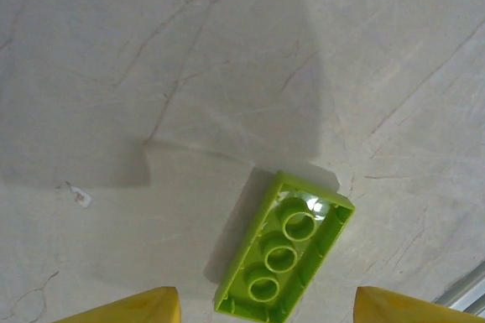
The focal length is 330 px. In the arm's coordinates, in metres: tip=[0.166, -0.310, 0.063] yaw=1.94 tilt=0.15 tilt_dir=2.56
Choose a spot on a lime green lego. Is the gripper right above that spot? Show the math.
Lime green lego: pixel (299, 221)
Going straight down, the gripper lands at: (253, 238)
Offset right in the picture ≈ 0.018 m
Offset up in the picture ≈ 0.006 m
Picture right, in the arm's axes = (cos(yaw), sin(yaw)) = (cos(1.94), sin(1.94)) = (-0.361, 0.933)
Picture up, in the arm's axes = (-sin(yaw), cos(yaw)) = (-0.933, -0.361)
Move = offset right · picture right + offset up · picture up = 0.018 · (-0.361, 0.933) + 0.006 · (-0.933, -0.361) = (-0.012, 0.015) m
New position = tip + move = (0.166, -0.310) + (-0.012, 0.015) = (0.154, -0.295) m
Length of the move = √((-0.012)² + 0.015²) = 0.019 m
Lined up (within 0.02 m)? 0.019 < 0.02, so yes
